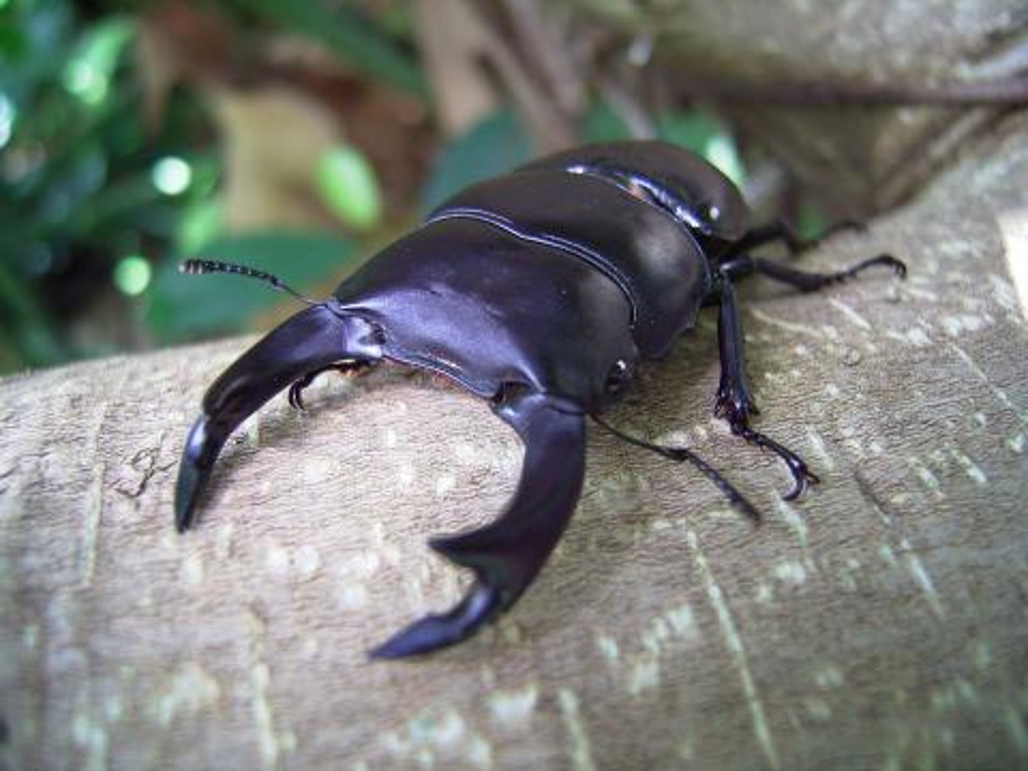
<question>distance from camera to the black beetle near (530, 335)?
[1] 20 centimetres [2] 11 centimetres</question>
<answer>2</answer>
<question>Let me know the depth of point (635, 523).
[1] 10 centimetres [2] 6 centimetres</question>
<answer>1</answer>
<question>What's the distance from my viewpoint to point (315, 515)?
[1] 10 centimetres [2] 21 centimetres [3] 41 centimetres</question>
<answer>1</answer>
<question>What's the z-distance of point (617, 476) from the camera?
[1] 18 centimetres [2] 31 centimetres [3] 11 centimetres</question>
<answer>3</answer>
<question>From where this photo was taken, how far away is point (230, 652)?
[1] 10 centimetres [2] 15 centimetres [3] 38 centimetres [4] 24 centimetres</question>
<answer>1</answer>
